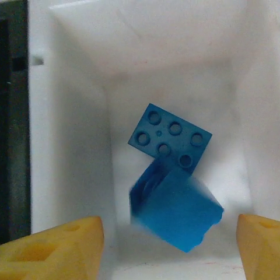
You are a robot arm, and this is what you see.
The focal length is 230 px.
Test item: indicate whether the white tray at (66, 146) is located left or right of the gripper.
Left
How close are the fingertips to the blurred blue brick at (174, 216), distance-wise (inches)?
1.1 inches
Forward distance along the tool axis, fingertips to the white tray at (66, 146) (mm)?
31 millimetres
